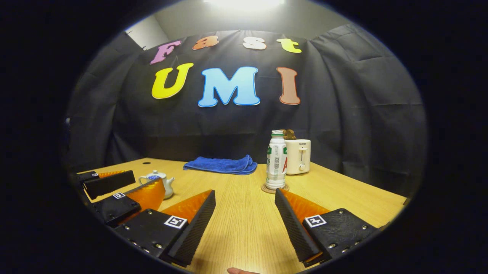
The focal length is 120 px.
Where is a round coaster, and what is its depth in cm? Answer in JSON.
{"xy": [265, 188], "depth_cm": 35.0}
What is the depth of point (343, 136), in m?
0.607
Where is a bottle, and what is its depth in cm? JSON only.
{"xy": [276, 163], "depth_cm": 33.3}
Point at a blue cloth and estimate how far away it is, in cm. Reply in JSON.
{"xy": [241, 166], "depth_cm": 53.6}
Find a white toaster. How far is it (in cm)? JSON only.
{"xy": [297, 145], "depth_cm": 45.0}
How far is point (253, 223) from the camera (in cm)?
18.9
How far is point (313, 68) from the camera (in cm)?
67.1
